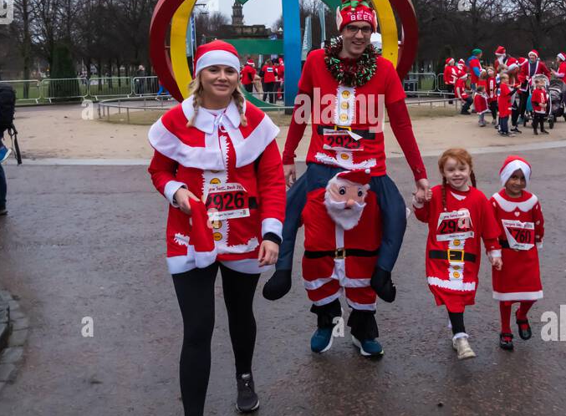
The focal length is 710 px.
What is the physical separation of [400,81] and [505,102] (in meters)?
13.3

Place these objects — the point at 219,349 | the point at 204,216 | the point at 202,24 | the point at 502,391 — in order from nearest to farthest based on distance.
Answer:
the point at 204,216, the point at 502,391, the point at 219,349, the point at 202,24

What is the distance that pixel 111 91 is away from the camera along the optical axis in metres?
40.2

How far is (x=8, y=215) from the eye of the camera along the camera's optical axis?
919cm

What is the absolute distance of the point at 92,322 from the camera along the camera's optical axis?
5313 mm

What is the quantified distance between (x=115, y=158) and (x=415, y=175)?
10.6 meters

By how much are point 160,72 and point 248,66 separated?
10607mm

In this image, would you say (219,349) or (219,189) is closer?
(219,189)

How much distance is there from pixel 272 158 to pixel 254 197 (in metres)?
0.23

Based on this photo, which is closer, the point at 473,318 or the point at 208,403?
the point at 208,403

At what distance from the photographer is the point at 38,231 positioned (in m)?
8.25

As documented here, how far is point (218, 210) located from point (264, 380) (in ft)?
4.21

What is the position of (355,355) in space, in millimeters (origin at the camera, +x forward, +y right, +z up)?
(4525, 459, -916)

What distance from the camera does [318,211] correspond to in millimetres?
4247

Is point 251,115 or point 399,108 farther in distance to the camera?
point 399,108

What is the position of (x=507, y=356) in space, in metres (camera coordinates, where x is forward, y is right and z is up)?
(4.42, 1.40, -0.92)

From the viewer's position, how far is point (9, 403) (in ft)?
13.4

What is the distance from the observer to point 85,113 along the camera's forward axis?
2569 cm

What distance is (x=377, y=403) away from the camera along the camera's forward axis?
3851 millimetres

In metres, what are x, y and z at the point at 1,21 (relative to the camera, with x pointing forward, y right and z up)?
(40.75, -15.76, 10.53)

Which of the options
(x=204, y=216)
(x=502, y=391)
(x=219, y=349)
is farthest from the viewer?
(x=219, y=349)

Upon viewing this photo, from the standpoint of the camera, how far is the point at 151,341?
4902 mm

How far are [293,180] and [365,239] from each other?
2.22 feet
